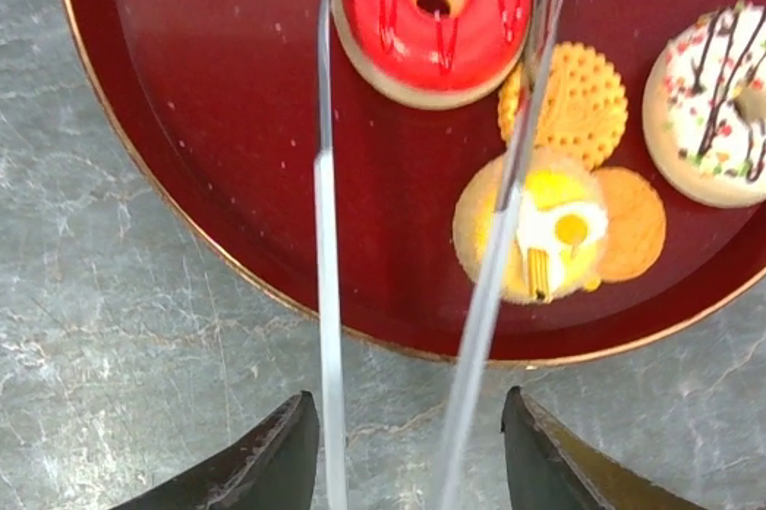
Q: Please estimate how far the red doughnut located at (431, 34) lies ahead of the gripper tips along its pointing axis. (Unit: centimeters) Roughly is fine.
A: 12 centimeters
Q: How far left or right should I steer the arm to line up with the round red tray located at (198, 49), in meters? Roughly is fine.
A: 0.08 meters left
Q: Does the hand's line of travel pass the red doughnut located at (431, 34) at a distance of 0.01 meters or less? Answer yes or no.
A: No
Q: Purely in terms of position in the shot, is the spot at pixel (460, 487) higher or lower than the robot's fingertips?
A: Lower
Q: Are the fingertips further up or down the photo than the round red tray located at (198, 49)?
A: Down
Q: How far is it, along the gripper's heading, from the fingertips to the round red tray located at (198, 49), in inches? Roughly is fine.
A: 6 inches
